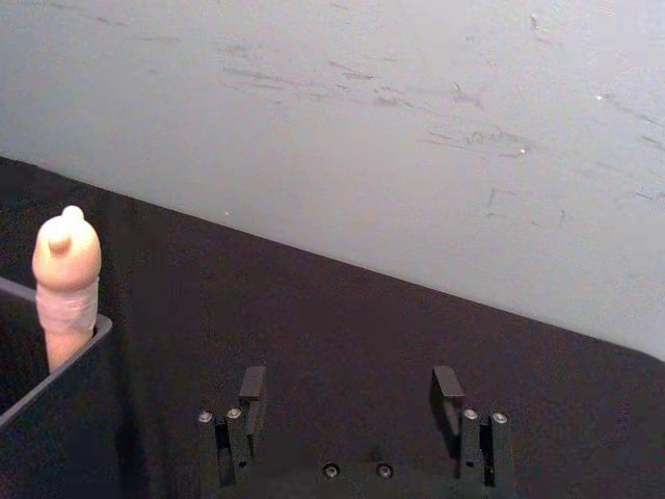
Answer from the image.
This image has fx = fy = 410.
Is pixel [154, 363] nearer the camera than pixel [410, 160], or is it the reverse?
pixel [154, 363]
What's the depth to pixel [329, 66] in centimetres?
34.2
Let me know the depth of pixel [293, 85]. Measure in centimetres.
35.8
what depth is pixel [284, 454] at
Measure in centimetres.
23.9
Is pixel [80, 62] farther from the camera than pixel [449, 82], or is it the other way around?
pixel [80, 62]
Estimate how far pixel [329, 66] lies from pixel [154, 363] in the physical scene. Measure in centimetres.
26.8
